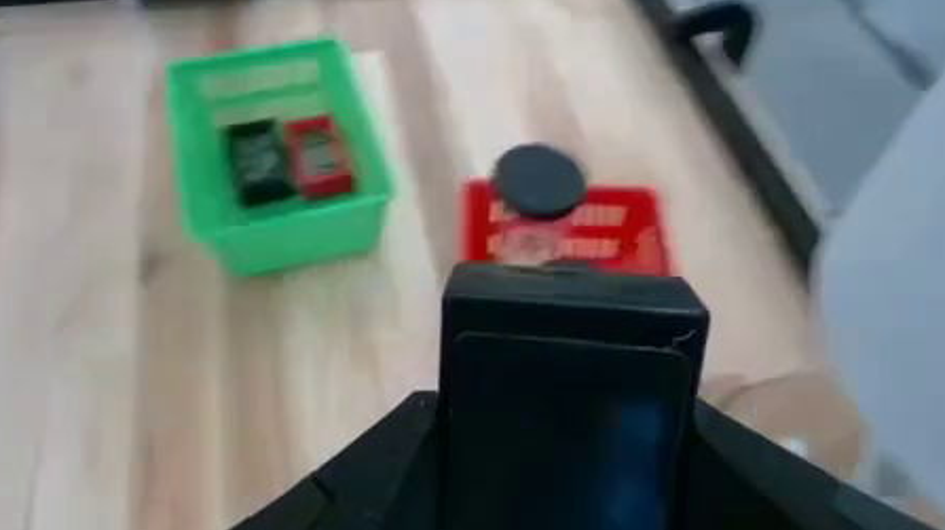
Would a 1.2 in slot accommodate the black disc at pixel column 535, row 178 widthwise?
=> no
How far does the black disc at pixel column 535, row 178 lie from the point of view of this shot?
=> 0.335 m
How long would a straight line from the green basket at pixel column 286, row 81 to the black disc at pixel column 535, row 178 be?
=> 0.222 m
